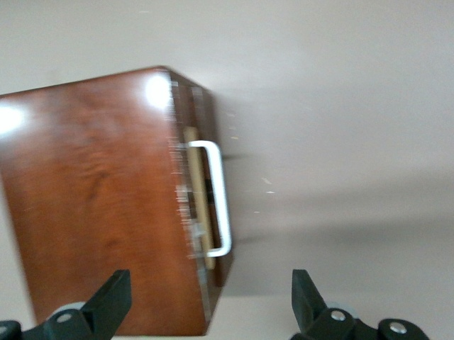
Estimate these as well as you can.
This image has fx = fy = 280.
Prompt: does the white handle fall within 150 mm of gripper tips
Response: no

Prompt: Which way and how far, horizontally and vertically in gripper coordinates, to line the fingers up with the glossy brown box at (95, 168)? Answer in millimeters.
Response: left: 158 mm; up: 52 mm

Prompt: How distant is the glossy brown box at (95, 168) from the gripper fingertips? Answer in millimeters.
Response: 248 mm

